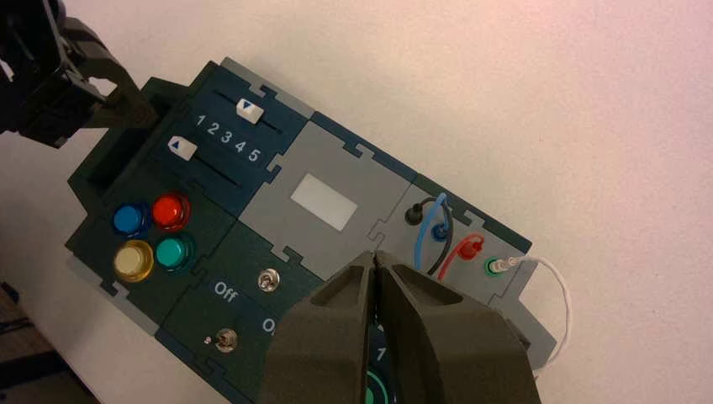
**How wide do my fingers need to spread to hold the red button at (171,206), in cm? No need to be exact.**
3 centimeters

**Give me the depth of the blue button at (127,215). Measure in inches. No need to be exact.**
11 inches

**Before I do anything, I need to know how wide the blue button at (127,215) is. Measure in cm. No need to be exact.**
2 centimeters

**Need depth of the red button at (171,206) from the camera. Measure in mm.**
280 millimeters

